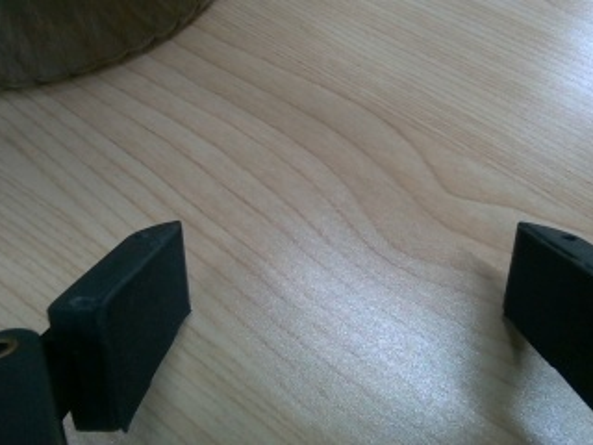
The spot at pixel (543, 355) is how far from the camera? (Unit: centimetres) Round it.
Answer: 8 centimetres
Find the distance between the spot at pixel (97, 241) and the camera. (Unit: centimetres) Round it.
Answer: 11 centimetres
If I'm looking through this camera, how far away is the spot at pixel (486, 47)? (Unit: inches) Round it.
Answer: 6 inches
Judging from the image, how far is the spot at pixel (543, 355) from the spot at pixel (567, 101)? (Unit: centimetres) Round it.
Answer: 10 centimetres
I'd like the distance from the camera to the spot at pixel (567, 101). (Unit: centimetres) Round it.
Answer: 13 centimetres
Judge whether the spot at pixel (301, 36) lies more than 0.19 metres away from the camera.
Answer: Nope
